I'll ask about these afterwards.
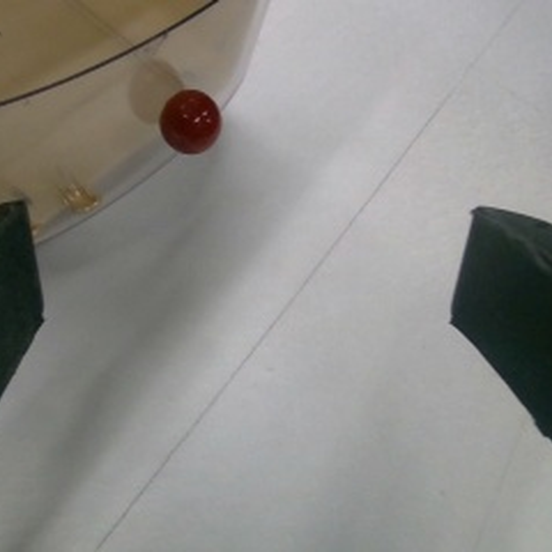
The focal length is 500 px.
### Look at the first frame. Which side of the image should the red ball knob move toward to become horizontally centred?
Right

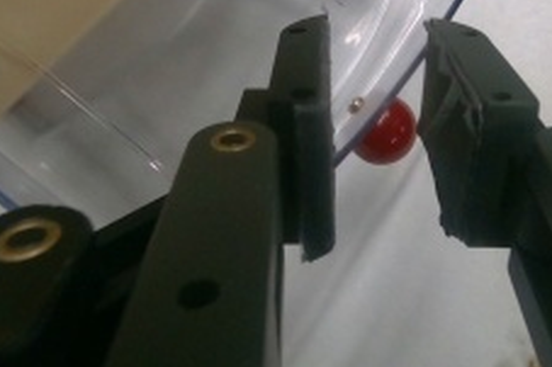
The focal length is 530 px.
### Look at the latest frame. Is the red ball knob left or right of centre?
Right

